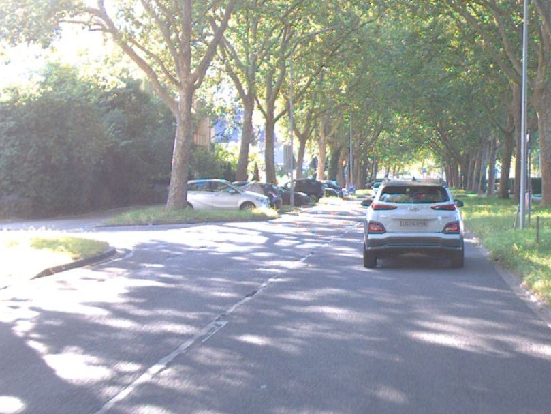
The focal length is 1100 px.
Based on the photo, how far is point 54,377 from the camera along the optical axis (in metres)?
8.79

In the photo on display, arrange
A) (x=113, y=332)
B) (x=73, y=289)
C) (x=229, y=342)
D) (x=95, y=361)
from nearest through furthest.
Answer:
1. (x=95, y=361)
2. (x=229, y=342)
3. (x=113, y=332)
4. (x=73, y=289)

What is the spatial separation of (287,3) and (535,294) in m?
52.4

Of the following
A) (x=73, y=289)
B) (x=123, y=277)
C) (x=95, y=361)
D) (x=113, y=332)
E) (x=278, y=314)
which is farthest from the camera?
(x=123, y=277)

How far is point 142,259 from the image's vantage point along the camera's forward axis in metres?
21.0

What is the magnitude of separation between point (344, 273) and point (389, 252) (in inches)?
63.6

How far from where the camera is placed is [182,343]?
34.1ft

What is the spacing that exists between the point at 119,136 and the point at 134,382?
4691cm

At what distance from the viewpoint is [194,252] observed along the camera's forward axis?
23.2 metres

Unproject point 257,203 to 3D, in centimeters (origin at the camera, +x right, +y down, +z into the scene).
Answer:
(-73, -16, 4819)

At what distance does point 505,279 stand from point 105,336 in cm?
755

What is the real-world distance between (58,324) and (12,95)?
1309 inches

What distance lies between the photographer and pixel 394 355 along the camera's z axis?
370 inches

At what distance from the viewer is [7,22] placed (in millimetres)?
37304

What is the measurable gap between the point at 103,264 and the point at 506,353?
1169 centimetres

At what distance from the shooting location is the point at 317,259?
21198 millimetres

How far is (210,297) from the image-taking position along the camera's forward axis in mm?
14601

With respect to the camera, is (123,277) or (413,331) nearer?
(413,331)

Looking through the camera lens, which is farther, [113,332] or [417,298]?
[417,298]

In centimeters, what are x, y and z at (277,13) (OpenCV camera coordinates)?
(11, -948, 5693)

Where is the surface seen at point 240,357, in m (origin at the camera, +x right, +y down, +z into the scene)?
(-0.29, 1.22, 9.54)

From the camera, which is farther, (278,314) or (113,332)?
(278,314)

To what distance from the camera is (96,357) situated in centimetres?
976
